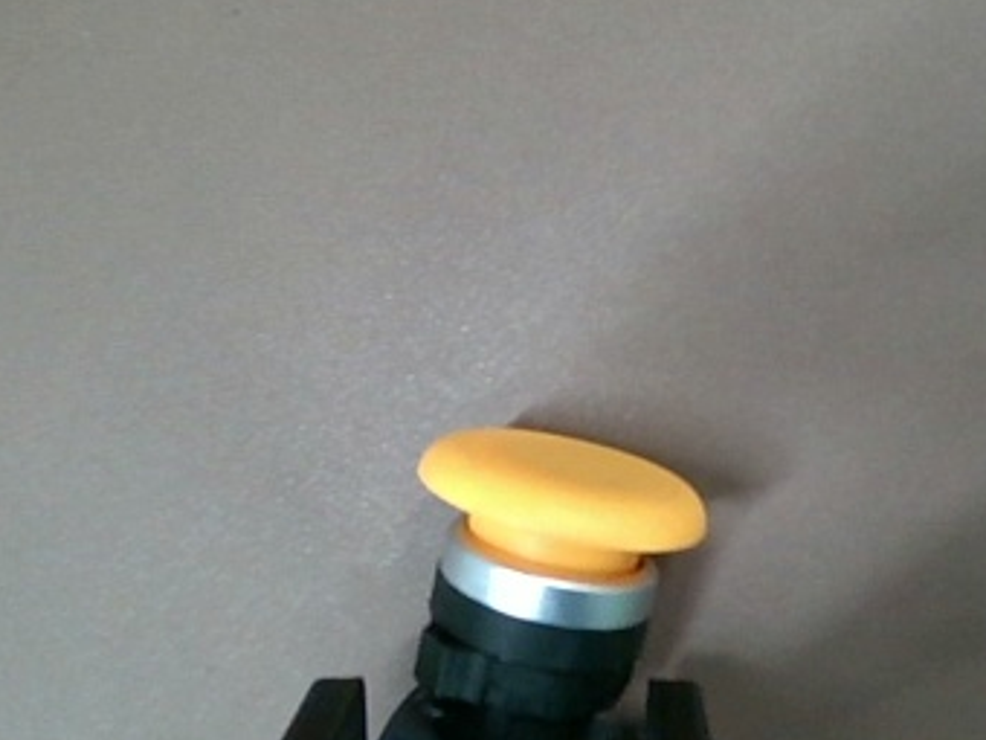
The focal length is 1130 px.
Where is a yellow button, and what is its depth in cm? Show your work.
Location: (566, 506)
Endpoints: (422, 478), (704, 535)
Apparent size = √((704 − 422)² + (535 − 478)²) = 288 px
Real size ≈ 3.8 cm
Depth = focal length × real size / apparent size = 1130 × 3.8 / 288 = 14.9 cm
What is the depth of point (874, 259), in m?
0.16
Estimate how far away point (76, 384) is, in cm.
19.0
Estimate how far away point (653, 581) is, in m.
0.15
